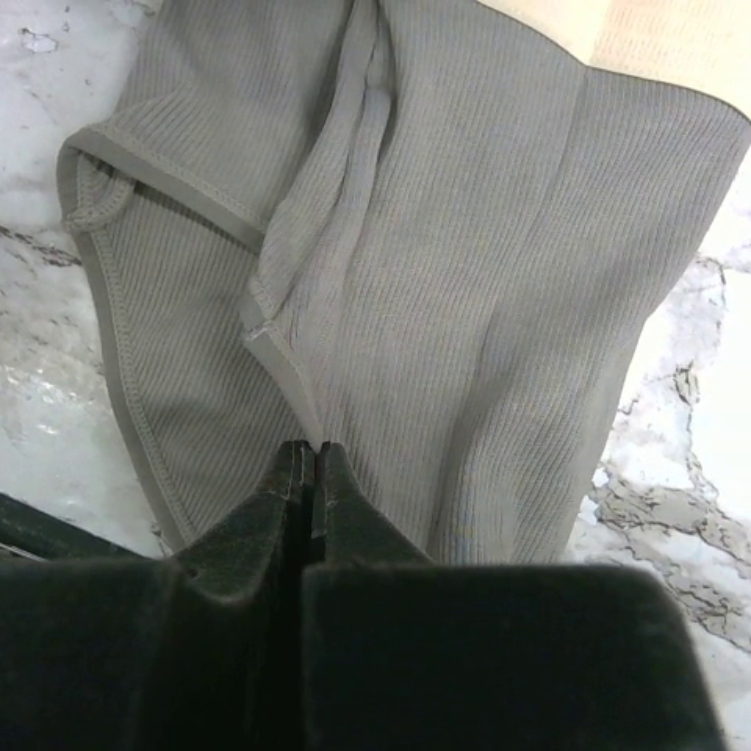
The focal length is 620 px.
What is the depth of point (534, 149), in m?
0.167
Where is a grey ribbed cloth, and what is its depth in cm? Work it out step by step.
Location: (388, 230)
Edges: (85, 258), (664, 294)
Apparent size = √((664 - 85)² + (294 - 258)²) = 580 px
Actual size ≈ 15.9 cm
Depth = focal length × actual size / apparent size = 620 × 15.9 / 580 = 17.0 cm
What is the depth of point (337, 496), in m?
0.107
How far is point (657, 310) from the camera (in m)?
0.190
